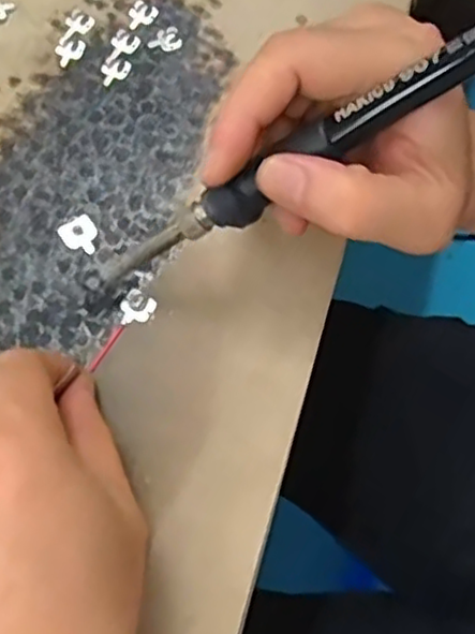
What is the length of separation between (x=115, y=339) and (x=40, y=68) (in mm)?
138

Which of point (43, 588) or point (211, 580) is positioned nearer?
point (43, 588)

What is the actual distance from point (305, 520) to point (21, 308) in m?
0.331

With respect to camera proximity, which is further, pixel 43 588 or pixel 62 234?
pixel 62 234

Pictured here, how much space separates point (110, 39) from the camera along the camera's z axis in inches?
13.45

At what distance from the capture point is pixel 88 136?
32.8 cm

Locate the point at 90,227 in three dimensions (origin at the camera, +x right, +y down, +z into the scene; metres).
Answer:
(-0.063, -0.038, 0.313)

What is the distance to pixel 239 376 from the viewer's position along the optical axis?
29.3 centimetres

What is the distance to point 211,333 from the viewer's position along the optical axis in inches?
11.79

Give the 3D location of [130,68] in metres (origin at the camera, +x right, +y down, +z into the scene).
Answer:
(-0.051, -0.118, 0.338)

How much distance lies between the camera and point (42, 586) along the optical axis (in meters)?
0.192

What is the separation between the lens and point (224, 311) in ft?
0.994

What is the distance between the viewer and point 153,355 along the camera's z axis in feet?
0.970

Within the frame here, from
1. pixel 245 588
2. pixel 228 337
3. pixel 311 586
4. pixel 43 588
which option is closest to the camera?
pixel 43 588

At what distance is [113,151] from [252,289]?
9.1 cm

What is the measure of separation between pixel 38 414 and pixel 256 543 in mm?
102

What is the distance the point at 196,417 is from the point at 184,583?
57 millimetres

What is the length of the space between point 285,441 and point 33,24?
9.04 inches

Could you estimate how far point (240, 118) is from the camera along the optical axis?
9.09 inches

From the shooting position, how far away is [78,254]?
309mm

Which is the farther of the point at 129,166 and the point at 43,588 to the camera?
the point at 129,166

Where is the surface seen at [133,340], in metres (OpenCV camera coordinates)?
(-0.041, 0.009, 0.298)

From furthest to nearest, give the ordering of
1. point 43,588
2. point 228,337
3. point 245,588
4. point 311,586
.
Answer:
point 311,586 → point 228,337 → point 245,588 → point 43,588
